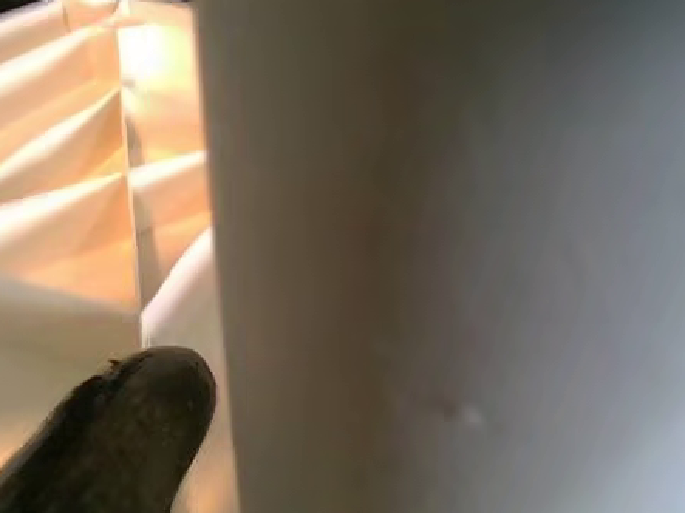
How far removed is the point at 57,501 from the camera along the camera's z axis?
0.194 ft

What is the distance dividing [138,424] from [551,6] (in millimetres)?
60

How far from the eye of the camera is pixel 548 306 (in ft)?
0.146

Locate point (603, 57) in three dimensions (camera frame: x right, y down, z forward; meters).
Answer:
(0.016, -0.012, 0.039)

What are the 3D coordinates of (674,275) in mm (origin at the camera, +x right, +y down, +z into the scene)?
(23, 1, 43)

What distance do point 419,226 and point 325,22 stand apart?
16mm

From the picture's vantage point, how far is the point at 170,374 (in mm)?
79

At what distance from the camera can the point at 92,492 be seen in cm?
6.2

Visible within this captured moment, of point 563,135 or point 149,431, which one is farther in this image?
point 149,431

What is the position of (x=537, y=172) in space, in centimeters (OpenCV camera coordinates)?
(1.3, -0.6, 4.2)

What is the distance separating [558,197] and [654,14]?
0.47 inches

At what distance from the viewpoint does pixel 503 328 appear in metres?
0.046

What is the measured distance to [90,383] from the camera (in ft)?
0.245

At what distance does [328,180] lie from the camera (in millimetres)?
51

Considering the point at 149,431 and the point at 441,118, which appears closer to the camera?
the point at 441,118

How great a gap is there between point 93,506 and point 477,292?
0.044 meters

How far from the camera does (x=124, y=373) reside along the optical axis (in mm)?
77

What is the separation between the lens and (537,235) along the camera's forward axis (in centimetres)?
4.3

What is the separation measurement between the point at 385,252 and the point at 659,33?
0.023m

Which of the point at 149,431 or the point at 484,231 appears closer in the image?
the point at 484,231
